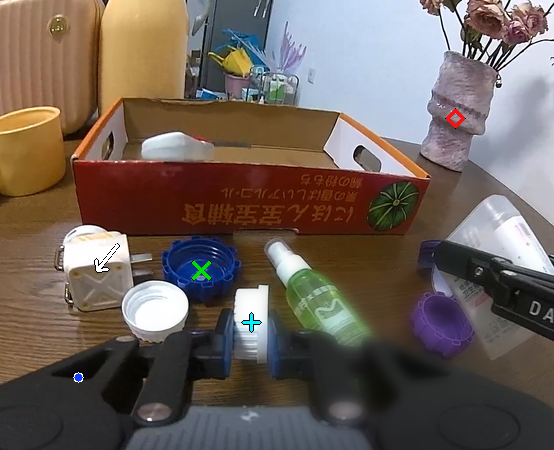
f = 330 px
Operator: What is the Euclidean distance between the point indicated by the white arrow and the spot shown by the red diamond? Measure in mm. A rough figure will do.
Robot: 647mm
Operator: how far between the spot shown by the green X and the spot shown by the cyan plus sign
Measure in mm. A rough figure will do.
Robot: Just about 113mm.
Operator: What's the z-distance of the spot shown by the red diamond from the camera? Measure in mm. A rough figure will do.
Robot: It's about 557mm away.
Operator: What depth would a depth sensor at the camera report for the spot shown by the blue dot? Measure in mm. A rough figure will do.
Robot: Maybe 68mm.
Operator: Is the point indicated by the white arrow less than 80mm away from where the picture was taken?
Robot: No
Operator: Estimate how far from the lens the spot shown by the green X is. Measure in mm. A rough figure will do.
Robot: 233mm, roughly.
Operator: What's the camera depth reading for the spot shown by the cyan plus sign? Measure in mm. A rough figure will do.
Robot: Close to 129mm.
